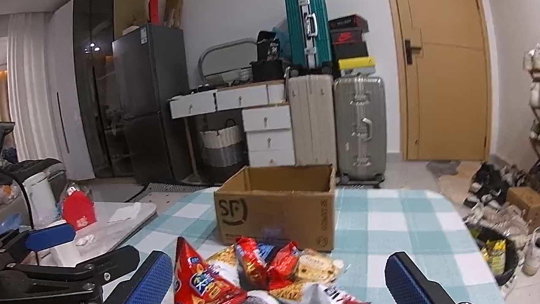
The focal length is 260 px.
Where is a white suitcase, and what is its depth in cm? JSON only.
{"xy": [310, 92], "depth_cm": 177.7}
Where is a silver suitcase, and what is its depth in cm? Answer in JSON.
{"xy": [359, 96], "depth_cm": 168.6}
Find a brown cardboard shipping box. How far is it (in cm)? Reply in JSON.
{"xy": [284, 203], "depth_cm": 41.0}
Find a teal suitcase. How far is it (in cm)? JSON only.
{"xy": [305, 5], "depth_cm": 161.7}
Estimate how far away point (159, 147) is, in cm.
226.2
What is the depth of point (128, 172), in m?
2.60
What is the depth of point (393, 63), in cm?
195.7
